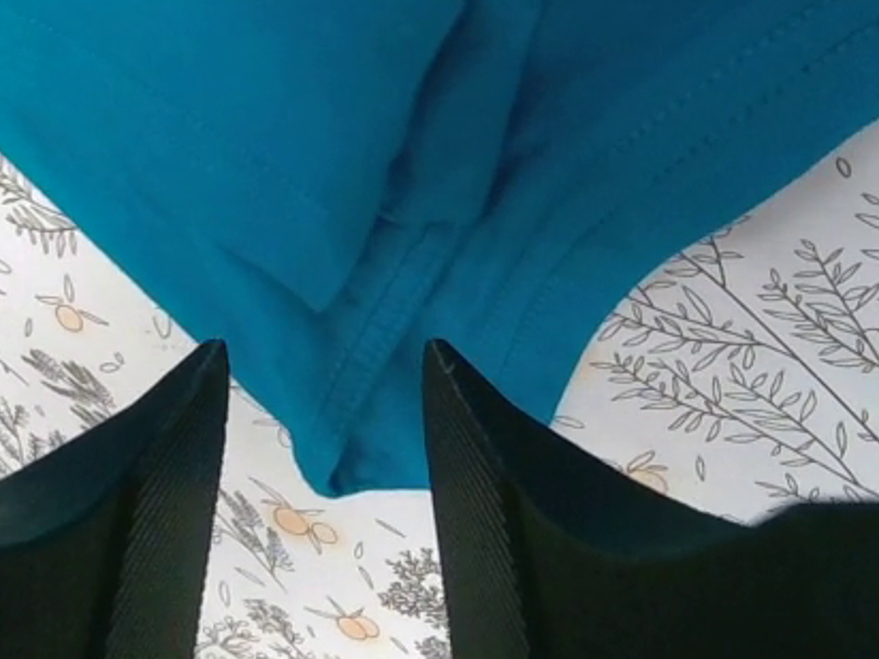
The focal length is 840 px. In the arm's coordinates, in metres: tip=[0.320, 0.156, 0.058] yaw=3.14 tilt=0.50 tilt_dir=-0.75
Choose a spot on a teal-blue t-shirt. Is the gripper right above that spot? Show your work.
Teal-blue t-shirt: at (385, 37)
Where the gripper would land: (392, 254)
Offset right in the picture ≈ -0.002 m
Offset up in the picture ≈ 0.048 m
Picture right, in the arm's axes = (cos(yaw), sin(yaw)) = (cos(3.14), sin(3.14)) = (-1.000, 0.002)
Picture up, in the arm's axes = (-sin(yaw), cos(yaw)) = (-0.002, -1.000)
Move = offset right × picture right + offset up × picture up = -0.002 × (-1.000, 0.002) + 0.048 × (-0.002, -1.000) = (0.002, -0.048) m
New position = tip + move = (0.320, 0.156) + (0.002, -0.048) = (0.322, 0.108) m
Length of the move = √(0.002² + (-0.048)²) = 0.048 m
Lined up (within 0.02 m)? 0.048 ≥ 0.02, so no
